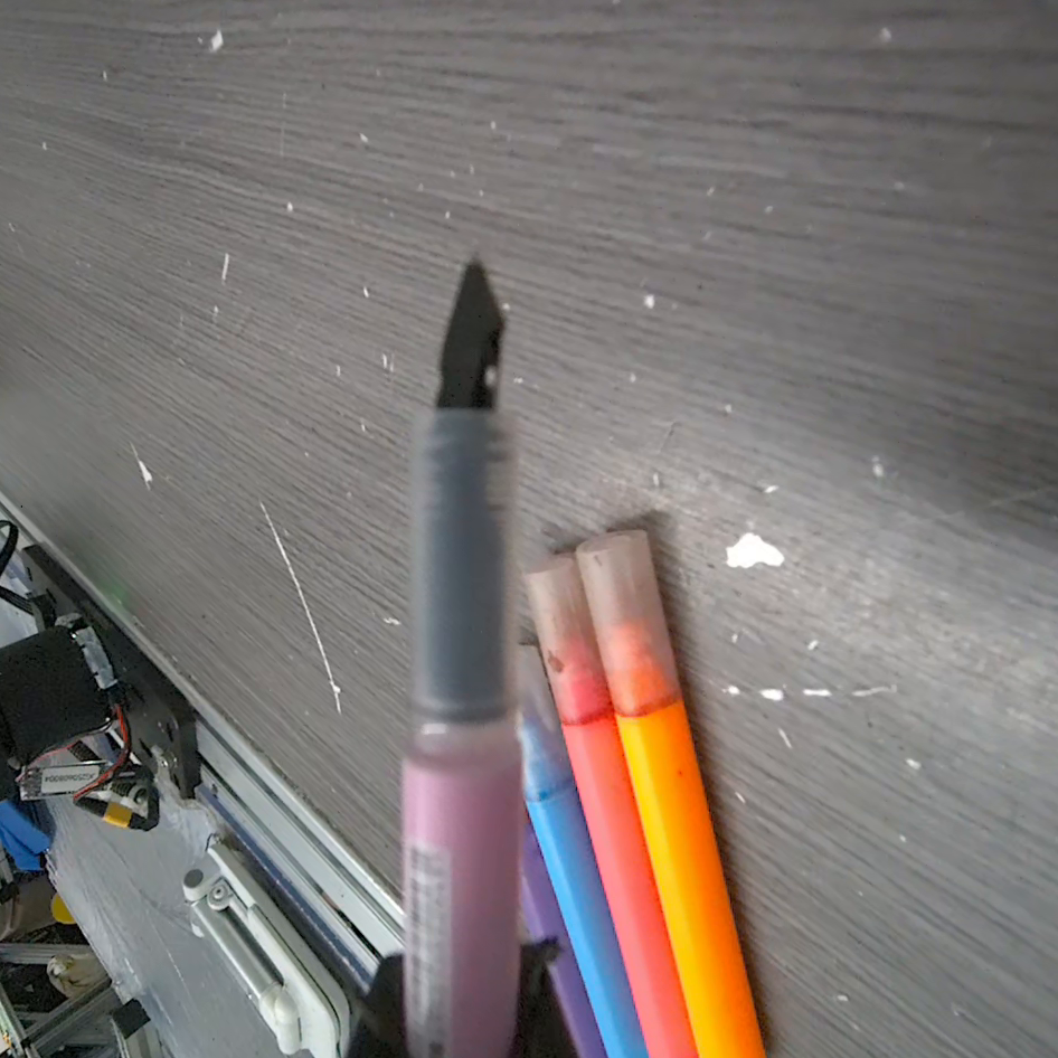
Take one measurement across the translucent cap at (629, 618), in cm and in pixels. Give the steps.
Physical size: about 3.7 cm
Endpoints: (608, 533), (652, 710)
Size in the image = sqrt((652 - 608)^2 + (710 - 533)^2) = 182 px
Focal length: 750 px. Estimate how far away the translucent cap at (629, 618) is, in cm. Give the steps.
Depth = focal length * physical size / size in the image = 750 * 3.7 / 182 = 15.2 cm
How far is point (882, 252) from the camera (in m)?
0.115
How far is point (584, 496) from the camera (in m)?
0.172
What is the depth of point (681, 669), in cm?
16.8
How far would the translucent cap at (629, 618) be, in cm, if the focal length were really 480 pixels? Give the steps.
Depth = focal length * physical size / size in the image = 480 * 3.7 / 182 = 9.8 cm
